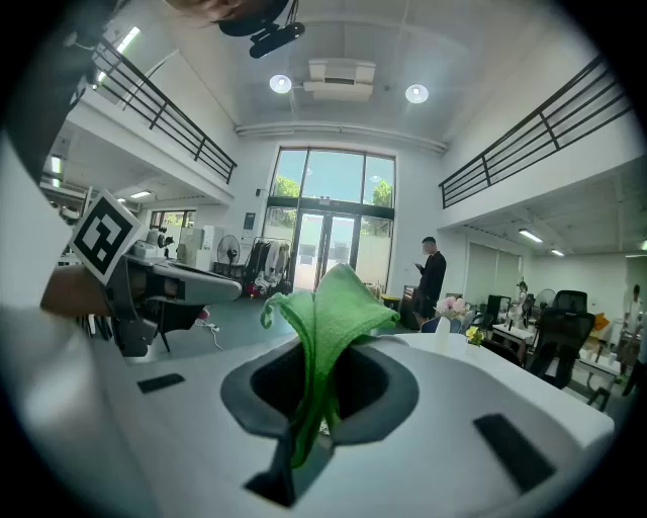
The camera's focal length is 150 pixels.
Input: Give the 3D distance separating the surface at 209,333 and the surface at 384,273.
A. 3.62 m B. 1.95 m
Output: A. 3.62 m
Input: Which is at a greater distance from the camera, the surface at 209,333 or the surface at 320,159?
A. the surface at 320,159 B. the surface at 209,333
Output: A. the surface at 320,159
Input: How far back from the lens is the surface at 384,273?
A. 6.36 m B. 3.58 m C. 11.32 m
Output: B. 3.58 m
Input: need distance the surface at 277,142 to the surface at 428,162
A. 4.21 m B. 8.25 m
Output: A. 4.21 m
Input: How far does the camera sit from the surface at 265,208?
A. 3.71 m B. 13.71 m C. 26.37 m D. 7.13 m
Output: A. 3.71 m
